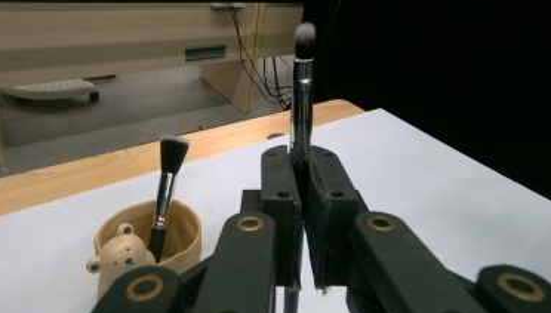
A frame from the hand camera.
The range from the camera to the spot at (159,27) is 132.2 cm.
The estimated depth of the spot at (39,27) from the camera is 107.6 cm.
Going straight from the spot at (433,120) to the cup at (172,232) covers 121.1 cm.
